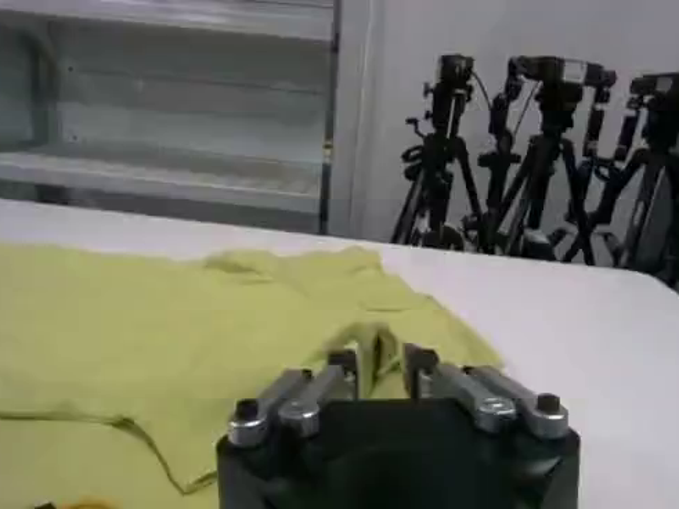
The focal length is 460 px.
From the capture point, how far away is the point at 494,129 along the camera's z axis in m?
1.057

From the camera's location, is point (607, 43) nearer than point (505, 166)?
No

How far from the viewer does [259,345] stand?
33.3 cm

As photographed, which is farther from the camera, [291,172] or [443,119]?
[291,172]

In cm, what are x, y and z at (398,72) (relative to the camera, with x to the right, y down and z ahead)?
(18.7, -56.5, 142.5)

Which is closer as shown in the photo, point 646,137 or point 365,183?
point 646,137

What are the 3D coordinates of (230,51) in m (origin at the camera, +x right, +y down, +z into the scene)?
(-0.304, -0.567, 1.315)

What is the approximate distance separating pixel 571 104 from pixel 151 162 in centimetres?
104.9

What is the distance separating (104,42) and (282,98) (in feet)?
1.744

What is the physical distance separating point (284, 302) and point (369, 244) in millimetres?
200

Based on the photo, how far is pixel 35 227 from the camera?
1.783 ft

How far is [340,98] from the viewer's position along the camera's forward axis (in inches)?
34.88

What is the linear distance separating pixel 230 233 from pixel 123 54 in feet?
3.515

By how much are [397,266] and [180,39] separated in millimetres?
1139

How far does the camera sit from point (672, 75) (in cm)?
99.0

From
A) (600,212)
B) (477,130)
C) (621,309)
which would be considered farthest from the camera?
(477,130)

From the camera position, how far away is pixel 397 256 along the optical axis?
0.540 metres

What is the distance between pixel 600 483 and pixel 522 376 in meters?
0.096

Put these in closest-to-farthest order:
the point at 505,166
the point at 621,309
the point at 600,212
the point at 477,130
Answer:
the point at 621,309, the point at 505,166, the point at 600,212, the point at 477,130

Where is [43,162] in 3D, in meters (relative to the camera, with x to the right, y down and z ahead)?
(-0.724, -0.225, 1.174)

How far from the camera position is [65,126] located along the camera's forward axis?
1445 millimetres

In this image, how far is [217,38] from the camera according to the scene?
130.7 cm

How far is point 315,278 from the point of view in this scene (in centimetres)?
45.8
